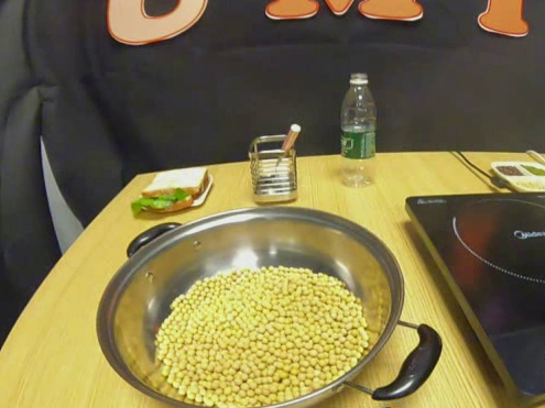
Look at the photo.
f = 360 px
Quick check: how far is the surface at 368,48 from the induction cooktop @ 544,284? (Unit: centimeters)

69.6

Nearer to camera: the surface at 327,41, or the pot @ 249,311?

pot @ 249,311

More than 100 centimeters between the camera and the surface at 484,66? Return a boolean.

false

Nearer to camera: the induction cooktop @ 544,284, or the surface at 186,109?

induction cooktop @ 544,284

